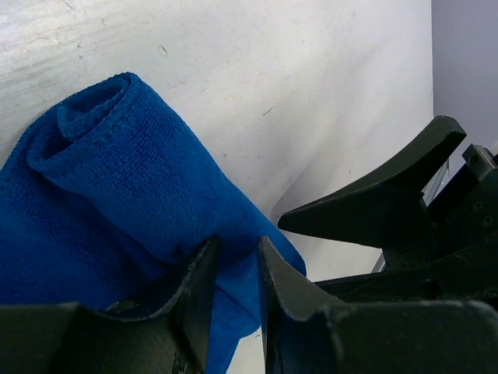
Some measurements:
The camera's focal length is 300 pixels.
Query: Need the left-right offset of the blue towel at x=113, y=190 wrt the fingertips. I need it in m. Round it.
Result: Left 0.04 m.
